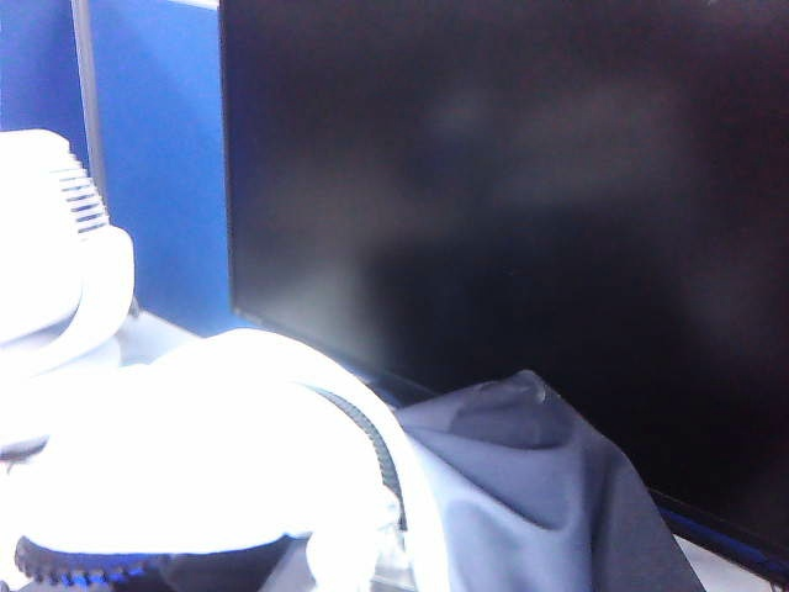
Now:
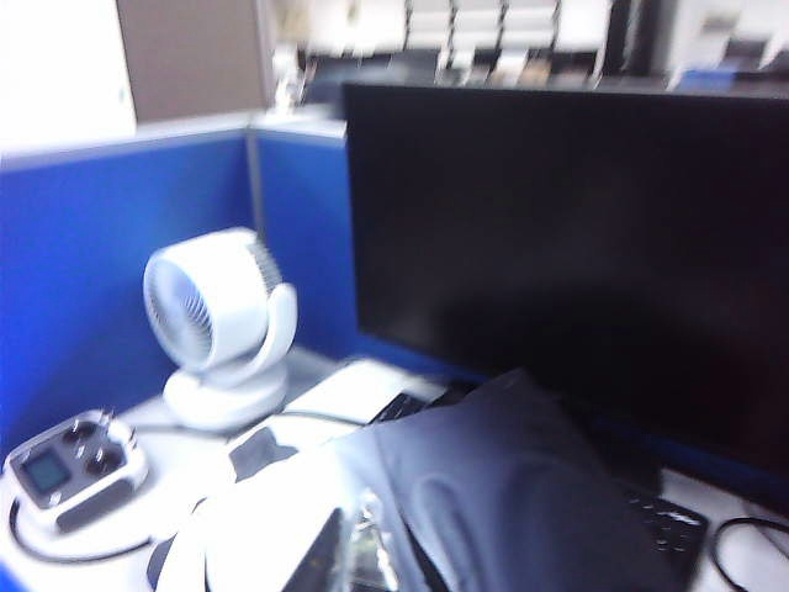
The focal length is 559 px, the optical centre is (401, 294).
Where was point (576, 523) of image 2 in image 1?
out of view
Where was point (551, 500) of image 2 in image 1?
out of view
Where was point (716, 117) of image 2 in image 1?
out of view
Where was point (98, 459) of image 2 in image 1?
out of view
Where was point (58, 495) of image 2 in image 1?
out of view
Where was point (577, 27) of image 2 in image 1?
out of view
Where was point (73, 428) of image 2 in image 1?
out of view
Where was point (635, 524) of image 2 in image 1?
out of view
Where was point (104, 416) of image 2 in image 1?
out of view
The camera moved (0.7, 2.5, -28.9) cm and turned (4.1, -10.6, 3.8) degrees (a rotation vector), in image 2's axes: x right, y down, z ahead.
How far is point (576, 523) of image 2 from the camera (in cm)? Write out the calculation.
In image 1: out of view, so can't triangulate
Estimated depth ≈ 46.2 cm
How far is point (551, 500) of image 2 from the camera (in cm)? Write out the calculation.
In image 1: out of view, so can't triangulate
Estimated depth ≈ 47.5 cm
